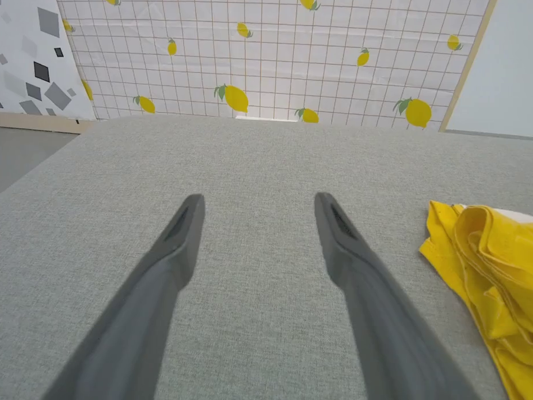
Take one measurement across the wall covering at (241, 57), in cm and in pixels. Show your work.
True span ~ 123.5 cm
Edges: (75, 57), (471, 57)
Span in pixels = 471 - 75 = 396 px
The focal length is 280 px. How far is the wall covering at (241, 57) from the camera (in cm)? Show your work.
Depth = focal length * true span / span in pixels = 280 * 123.5 / 396 = 87.3 cm
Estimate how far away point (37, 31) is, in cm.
89.5
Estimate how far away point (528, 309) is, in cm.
15.7
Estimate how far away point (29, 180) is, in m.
0.34
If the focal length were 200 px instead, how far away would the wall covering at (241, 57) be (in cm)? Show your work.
Depth = focal length * true span / span in pixels = 200 * 123.5 / 396 = 62.4 cm
